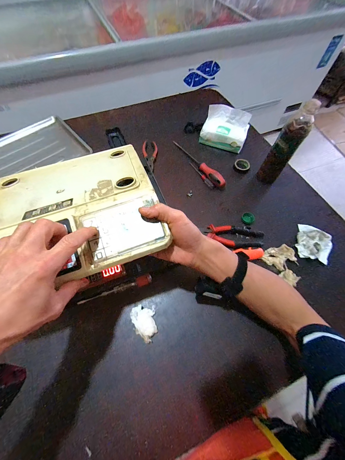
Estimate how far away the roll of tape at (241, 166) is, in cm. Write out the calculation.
Edge pixels: (233, 166), (250, 166)
Physical size ~ 5.5 cm
Size in pixels = 250 - 233 = 17 px
Focal length ~ 190 px
Distance = focal length * physical size / size in pixels = 190 * 5.5 / 17 = 61.5 cm
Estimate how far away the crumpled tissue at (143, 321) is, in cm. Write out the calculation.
Edge pixels: (140, 304), (146, 343)
Physical size ~ 8.0 cm
Size in pixels = sqrt((146 - 140)**2 + (343 - 304)**2) = 39 px
Distance = focal length * physical size / size in pixels = 190 * 8.0 / 39 = 39.0 cm
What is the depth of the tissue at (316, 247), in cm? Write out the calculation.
Edge pixels: (296, 237), (332, 248)
Physical size ~ 9.3 cm
Size in pixels = sqrt((332 - 296)**2 + (248 - 237)**2) = 38 px
Distance = focal length * physical size / size in pixels = 190 * 9.3 / 38 = 46.5 cm
